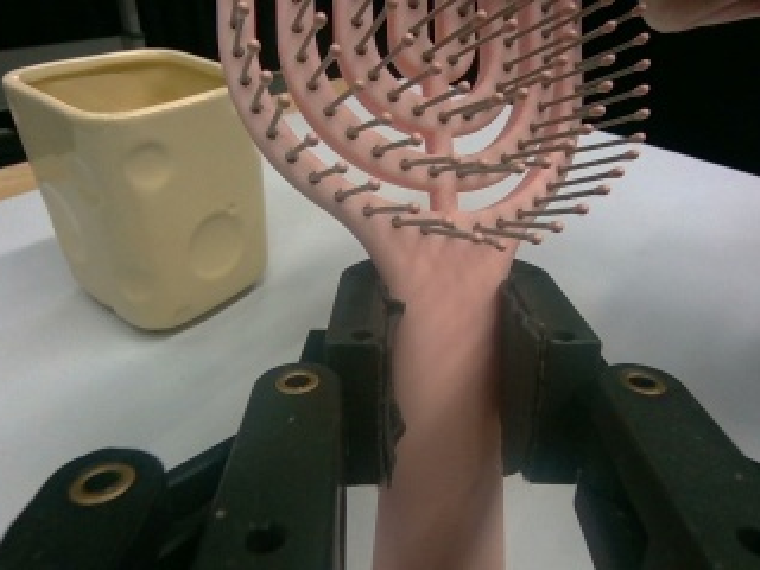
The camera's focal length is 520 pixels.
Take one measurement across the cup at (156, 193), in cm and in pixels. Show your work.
True size ~ 13.0 cm
Endpoints: (105, 56), (201, 314)
Size in the image = sqrt((201 - 105)**2 + (314 - 56)**2) = 275 px
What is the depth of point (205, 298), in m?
0.252
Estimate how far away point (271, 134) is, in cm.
8.2
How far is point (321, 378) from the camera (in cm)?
7.3
